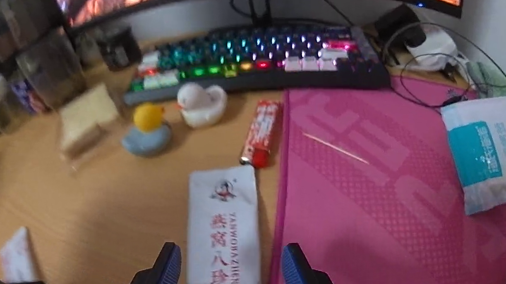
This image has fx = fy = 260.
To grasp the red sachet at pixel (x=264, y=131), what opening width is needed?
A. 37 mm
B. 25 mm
B
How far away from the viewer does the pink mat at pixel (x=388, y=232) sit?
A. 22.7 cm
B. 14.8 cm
B
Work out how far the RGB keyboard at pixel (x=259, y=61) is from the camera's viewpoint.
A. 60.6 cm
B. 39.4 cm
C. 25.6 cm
C
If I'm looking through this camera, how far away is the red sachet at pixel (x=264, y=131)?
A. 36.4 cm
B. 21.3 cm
B
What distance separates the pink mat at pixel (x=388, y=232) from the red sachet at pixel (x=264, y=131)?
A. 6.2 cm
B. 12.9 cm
B
